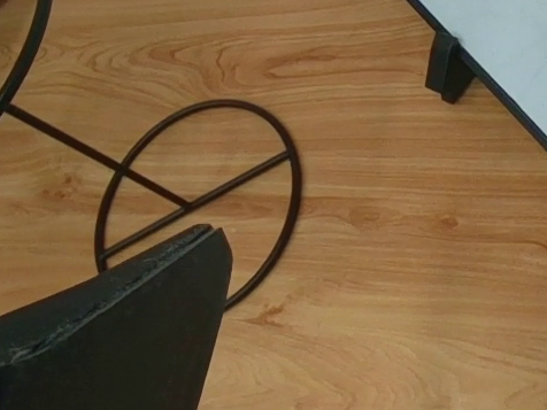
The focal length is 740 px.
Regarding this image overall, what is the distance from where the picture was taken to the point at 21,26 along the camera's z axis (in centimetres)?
63.2

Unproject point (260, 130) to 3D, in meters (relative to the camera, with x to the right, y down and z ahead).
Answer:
(-0.006, -0.046, 0.467)

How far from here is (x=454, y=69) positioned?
1.247 ft

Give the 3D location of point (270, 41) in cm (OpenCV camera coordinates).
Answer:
(0.0, -10.7, 49.0)

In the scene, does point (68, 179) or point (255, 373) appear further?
point (68, 179)

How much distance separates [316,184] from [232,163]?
0.063 m

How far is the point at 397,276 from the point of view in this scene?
38.4 centimetres

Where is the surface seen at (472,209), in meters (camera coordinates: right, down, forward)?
(0.103, 0.003, 0.374)

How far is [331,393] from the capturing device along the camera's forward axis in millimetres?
381

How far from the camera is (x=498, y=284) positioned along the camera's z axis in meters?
0.353

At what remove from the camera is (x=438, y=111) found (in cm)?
40.5

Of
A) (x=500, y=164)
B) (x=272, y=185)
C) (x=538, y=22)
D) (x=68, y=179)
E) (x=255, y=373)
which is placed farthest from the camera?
(x=68, y=179)

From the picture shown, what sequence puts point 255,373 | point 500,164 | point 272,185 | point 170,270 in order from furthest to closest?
point 272,185
point 255,373
point 500,164
point 170,270

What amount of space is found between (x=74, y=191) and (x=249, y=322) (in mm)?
177

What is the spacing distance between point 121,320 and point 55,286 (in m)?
0.414

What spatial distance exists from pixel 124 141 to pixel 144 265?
0.410 metres

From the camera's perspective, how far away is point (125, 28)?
0.570 meters

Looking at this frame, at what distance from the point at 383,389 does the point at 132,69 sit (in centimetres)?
30.0

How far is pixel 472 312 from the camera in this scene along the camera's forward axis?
1.164 ft

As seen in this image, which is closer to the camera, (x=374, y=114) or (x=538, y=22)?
(x=538, y=22)

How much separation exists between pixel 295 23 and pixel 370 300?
198 millimetres

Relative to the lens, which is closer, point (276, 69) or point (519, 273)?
point (519, 273)

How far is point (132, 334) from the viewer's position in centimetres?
11.5
